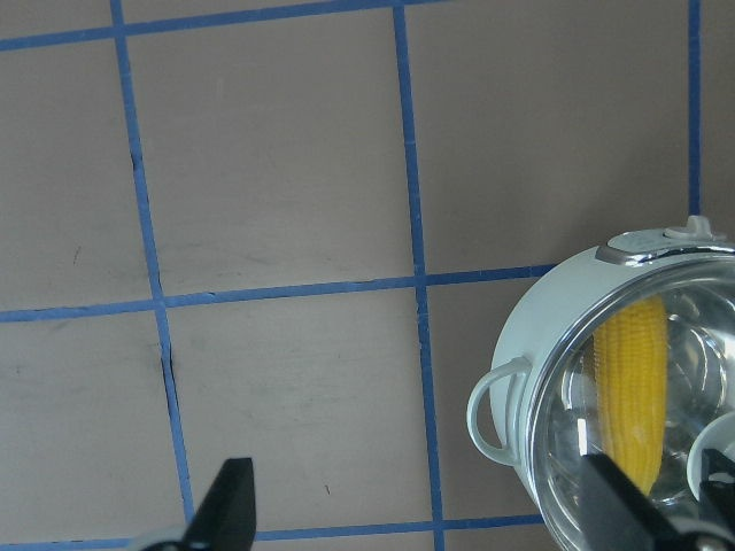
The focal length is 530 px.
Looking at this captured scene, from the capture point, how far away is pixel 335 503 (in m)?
0.512

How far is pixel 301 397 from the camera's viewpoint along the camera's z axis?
0.498 meters

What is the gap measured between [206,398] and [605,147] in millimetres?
425

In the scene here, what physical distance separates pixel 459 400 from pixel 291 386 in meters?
0.158

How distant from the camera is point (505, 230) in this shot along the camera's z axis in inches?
18.41

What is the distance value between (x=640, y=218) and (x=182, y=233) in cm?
40.5

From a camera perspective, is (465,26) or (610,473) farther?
(465,26)

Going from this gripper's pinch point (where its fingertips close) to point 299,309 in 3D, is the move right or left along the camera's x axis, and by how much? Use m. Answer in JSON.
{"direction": "left", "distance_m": 0.079}

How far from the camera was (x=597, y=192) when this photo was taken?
460 mm

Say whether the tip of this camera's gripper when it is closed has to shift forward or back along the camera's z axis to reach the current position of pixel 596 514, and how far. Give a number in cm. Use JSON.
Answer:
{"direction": "back", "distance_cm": 2.7}

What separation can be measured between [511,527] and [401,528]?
0.347 ft

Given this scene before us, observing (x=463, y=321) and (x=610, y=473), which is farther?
(x=463, y=321)

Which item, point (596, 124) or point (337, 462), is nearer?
point (596, 124)

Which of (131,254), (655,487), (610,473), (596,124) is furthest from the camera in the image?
(131,254)

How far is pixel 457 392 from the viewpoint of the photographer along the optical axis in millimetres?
491

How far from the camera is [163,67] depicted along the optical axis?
0.458 metres

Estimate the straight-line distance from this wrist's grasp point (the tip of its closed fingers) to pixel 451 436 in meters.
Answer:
0.355

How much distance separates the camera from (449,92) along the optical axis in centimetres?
45.2

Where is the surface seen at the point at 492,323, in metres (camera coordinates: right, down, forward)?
(0.108, 0.044, 0.480)

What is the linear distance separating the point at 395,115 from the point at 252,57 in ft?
0.434

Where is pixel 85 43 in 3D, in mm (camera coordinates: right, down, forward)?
(-249, -201, 458)

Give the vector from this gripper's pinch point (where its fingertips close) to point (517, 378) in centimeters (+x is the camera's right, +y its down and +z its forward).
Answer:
(8.8, 1.3, 20.7)

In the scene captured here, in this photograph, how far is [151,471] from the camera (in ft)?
1.691

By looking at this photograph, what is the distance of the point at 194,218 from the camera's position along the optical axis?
18.79 inches

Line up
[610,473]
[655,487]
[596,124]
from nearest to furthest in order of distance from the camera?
1. [610,473]
2. [655,487]
3. [596,124]

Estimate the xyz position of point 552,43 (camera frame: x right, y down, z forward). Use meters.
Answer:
(0.151, -0.194, 0.443)

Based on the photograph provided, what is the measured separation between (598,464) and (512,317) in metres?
0.302
